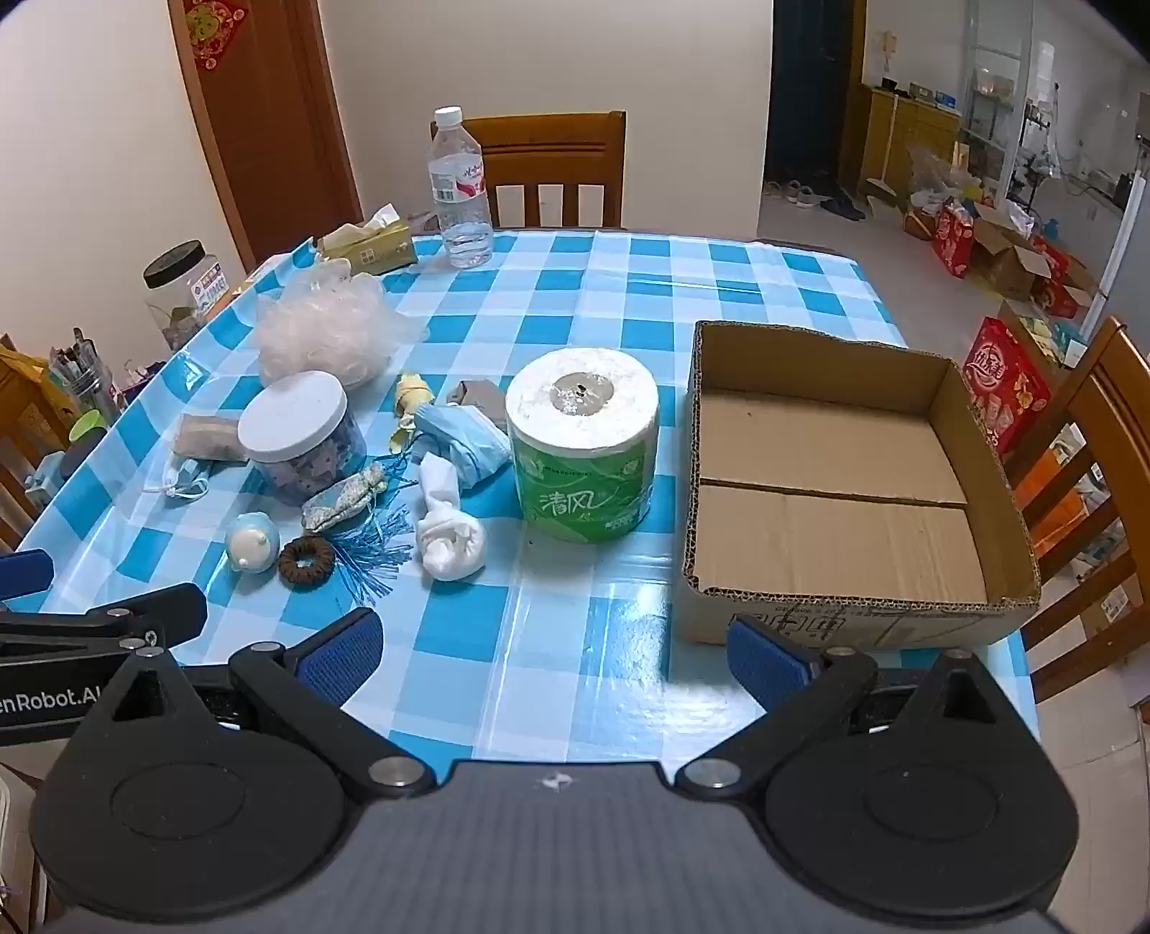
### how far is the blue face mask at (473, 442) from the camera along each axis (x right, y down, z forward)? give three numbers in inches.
(-2.6, -1.5, 15.8)

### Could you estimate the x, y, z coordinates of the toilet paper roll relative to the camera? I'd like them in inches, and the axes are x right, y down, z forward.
(0.5, -2.0, 12.6)

